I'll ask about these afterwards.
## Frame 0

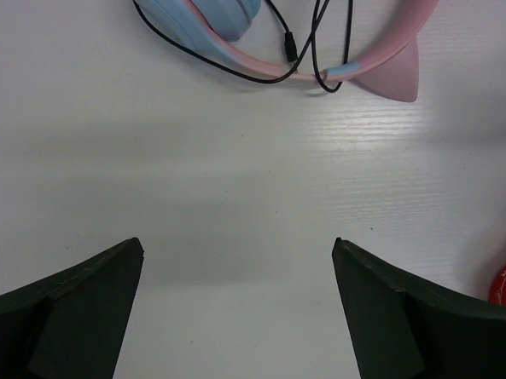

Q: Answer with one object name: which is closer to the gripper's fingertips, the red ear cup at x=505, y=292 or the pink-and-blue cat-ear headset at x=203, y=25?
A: pink-and-blue cat-ear headset
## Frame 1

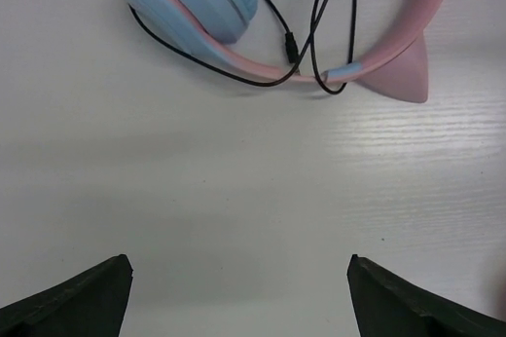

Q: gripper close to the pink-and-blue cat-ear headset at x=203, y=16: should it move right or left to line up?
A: left
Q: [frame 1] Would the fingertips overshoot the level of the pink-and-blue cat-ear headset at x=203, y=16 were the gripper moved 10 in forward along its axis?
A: Yes.
